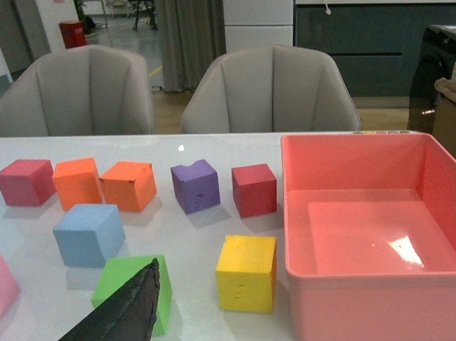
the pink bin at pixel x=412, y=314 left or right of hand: right
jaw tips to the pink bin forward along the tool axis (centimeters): 16.2
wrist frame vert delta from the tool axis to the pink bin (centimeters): down: 20.8
